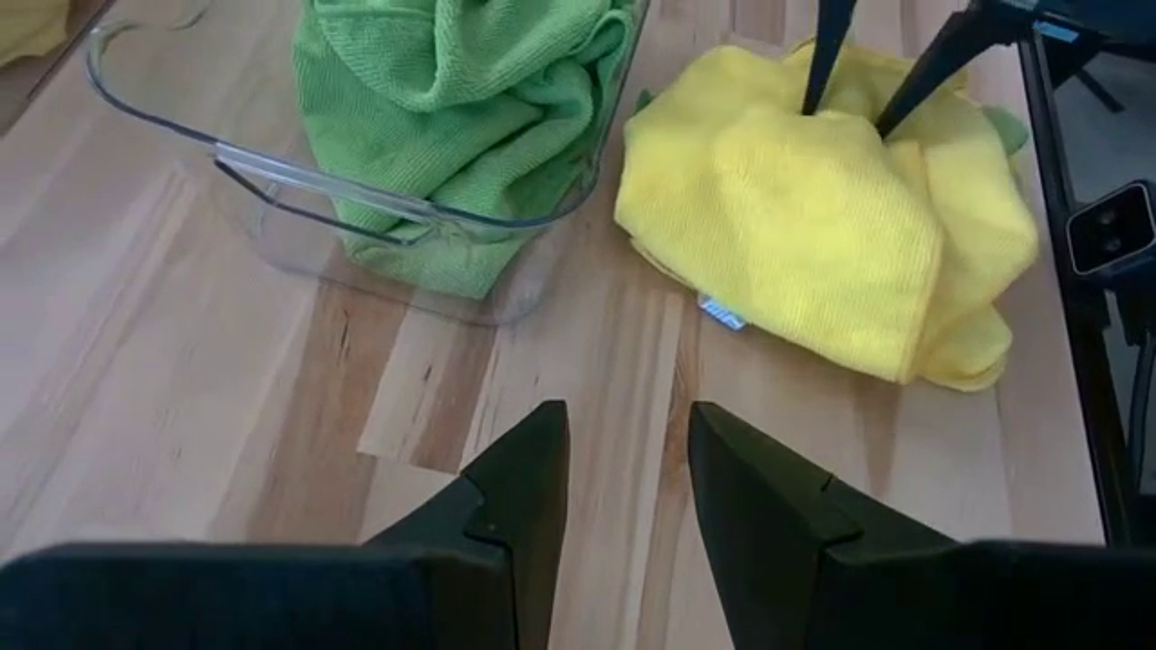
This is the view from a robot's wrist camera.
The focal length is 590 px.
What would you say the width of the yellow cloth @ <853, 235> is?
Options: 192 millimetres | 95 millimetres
192 millimetres
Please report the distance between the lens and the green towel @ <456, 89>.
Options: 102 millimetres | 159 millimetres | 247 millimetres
247 millimetres
